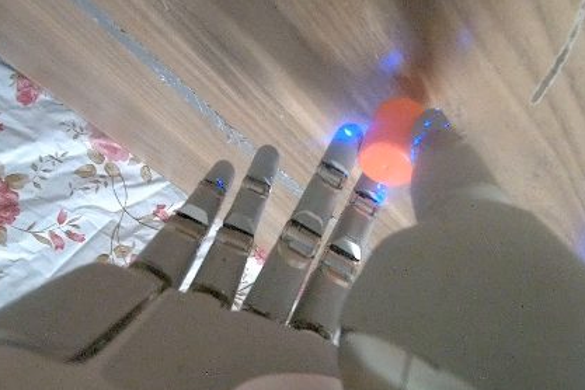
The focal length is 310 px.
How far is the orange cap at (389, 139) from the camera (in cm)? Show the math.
True size ≈ 3.7 cm
Edge pixels: (382, 183), (397, 97)
Size in pixels = √((397 - 382)² + (183 - 97)²) = 87 px
Distance = focal length × true size / size in pixels = 310 × 3.7 / 87 = 13.2 cm
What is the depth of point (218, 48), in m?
0.180
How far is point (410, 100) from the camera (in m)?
0.142
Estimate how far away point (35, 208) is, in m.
0.402
